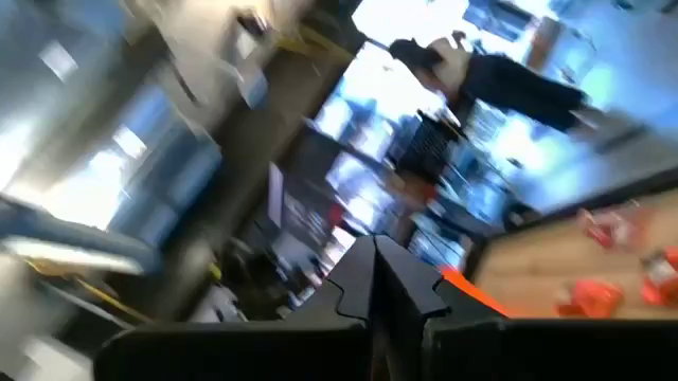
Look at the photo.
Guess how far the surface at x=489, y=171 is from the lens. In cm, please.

About 326.2 centimetres from the camera.

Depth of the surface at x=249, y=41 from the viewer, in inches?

The surface at x=249, y=41 sits about 132.5 inches away.

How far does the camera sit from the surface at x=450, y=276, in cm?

Close to 56.2 centimetres.

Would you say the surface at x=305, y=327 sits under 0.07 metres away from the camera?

yes

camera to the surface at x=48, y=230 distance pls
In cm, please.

It's 214.2 centimetres away.

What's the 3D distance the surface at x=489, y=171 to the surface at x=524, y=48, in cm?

Around 120.4 centimetres.

